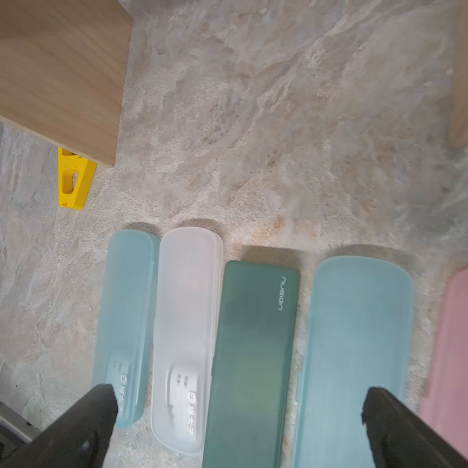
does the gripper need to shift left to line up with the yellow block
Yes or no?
Yes

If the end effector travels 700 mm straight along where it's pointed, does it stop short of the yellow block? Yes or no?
No

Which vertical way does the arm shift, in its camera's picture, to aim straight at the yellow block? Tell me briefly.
Direction: up.

